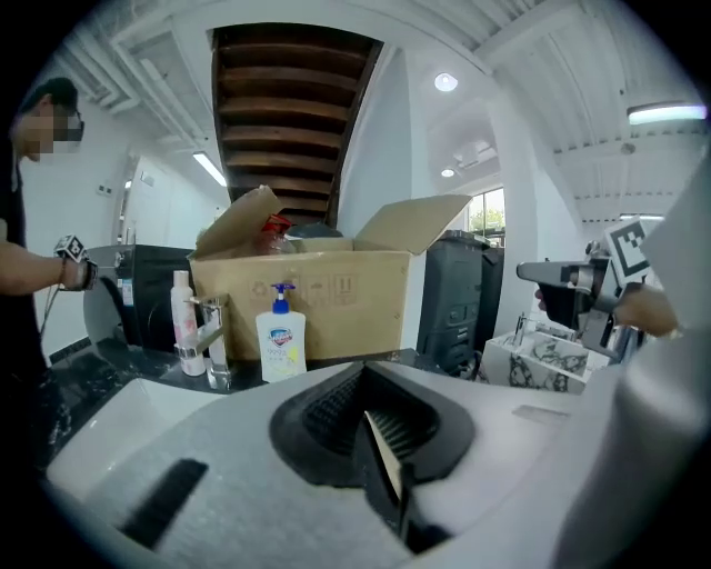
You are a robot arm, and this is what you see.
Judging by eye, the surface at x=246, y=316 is 32.1 centimetres from the camera.
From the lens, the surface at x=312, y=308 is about 35.4 centimetres away.
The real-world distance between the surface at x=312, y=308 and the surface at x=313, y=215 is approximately 211.6 centimetres.
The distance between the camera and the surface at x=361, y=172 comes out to 132.5 centimetres.
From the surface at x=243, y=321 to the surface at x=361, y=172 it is 147.7 centimetres.
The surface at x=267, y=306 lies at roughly 32.6 centimetres from the camera.
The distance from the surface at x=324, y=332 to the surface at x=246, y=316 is 18.2 centimetres.
